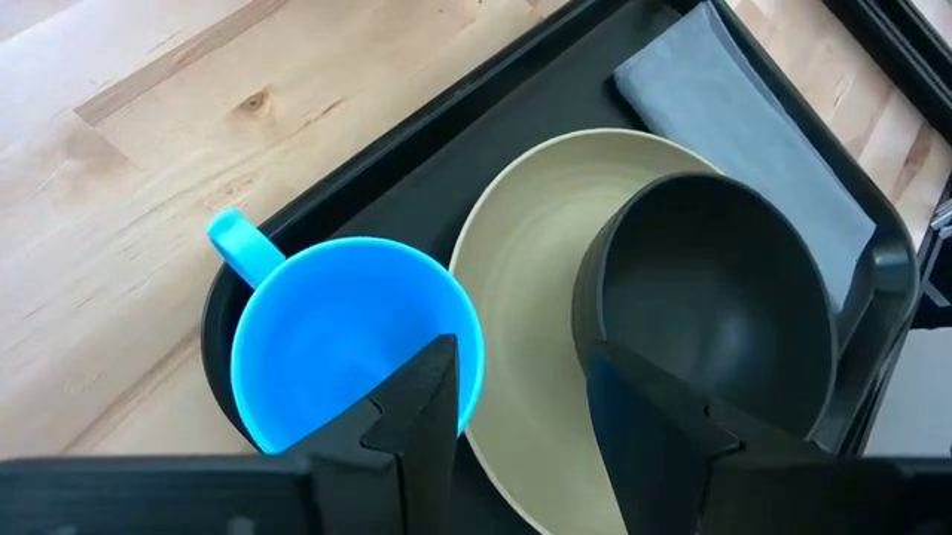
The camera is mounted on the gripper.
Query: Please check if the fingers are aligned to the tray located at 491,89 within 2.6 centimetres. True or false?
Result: False.
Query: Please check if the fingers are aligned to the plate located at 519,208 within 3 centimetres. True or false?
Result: True.
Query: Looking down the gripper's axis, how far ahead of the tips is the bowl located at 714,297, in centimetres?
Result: Roughly 21.0 centimetres.
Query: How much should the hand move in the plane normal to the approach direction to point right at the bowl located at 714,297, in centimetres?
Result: Move 15.1 centimetres to the right and 7.3 centimetres down.
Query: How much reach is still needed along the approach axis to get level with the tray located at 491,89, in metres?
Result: The tray located at 491,89: 0.244 metres.
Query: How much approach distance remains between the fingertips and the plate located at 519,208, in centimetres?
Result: Approx. 19.1 centimetres.
